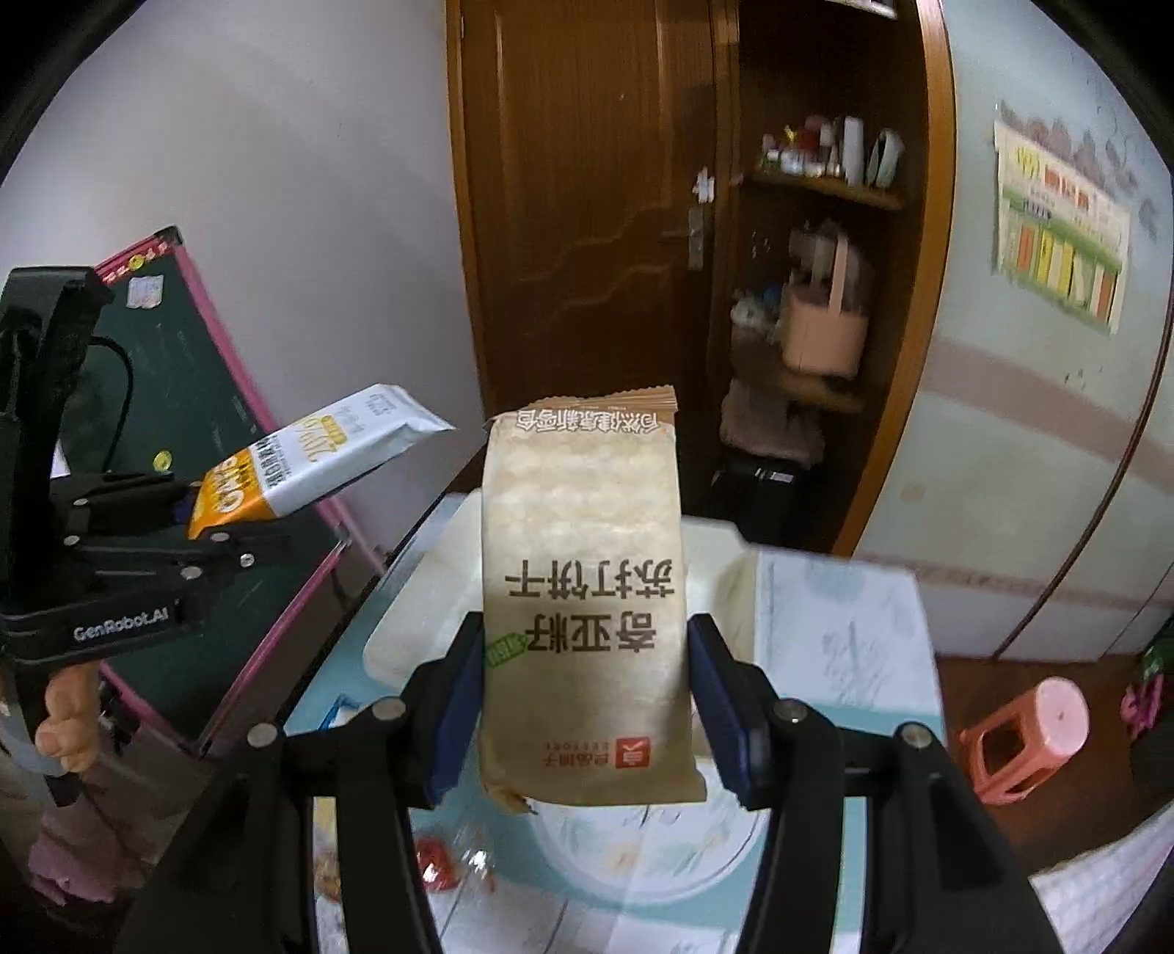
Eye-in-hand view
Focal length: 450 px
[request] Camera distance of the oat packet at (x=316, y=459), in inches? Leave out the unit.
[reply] 6
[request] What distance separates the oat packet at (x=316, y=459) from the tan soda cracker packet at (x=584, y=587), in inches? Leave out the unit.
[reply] 4
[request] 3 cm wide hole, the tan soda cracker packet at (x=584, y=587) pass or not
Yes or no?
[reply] No
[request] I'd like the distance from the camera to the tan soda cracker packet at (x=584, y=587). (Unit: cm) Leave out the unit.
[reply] 11
